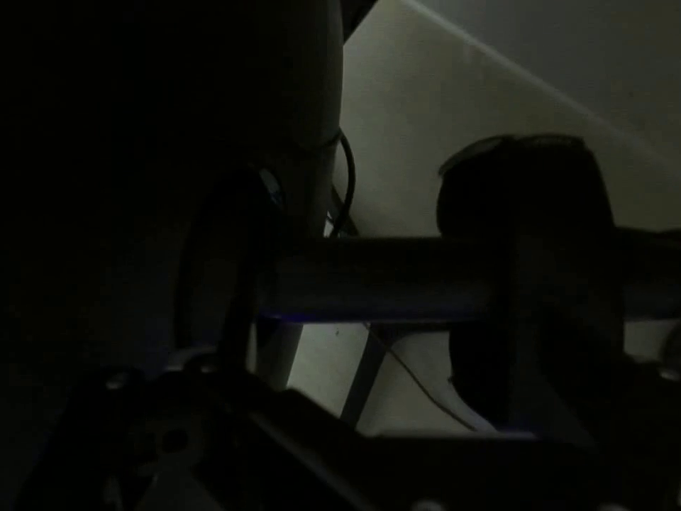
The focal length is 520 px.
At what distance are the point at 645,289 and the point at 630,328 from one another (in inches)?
11.14

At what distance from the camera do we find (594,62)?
0.557 metres

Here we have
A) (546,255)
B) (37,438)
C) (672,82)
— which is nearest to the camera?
(37,438)

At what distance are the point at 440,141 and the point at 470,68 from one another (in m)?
0.089

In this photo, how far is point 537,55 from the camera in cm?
58.0

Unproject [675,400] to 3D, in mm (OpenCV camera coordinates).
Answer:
(66, 29, 107)

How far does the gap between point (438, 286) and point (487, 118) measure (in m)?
0.393

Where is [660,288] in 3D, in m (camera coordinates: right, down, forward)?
(0.154, 0.016, 0.263)

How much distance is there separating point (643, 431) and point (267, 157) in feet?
0.726

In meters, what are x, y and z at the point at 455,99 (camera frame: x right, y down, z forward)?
(0.130, -0.178, 0.608)

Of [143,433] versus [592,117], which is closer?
[143,433]

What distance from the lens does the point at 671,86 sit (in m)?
0.529

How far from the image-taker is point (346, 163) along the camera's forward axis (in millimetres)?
640

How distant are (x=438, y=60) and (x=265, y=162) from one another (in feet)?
1.379

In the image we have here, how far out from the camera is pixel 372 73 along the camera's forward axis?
0.653 m

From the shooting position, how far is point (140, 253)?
0.207 meters

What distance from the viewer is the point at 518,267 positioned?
0.245 m

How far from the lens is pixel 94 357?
0.644 ft

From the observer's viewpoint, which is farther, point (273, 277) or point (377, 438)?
point (273, 277)

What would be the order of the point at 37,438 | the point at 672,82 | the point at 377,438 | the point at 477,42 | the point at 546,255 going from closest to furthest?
1. the point at 377,438
2. the point at 37,438
3. the point at 546,255
4. the point at 672,82
5. the point at 477,42

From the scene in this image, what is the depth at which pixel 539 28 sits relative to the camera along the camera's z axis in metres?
0.582

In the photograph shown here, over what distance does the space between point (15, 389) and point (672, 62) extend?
610mm

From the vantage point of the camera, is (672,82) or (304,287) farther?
(672,82)
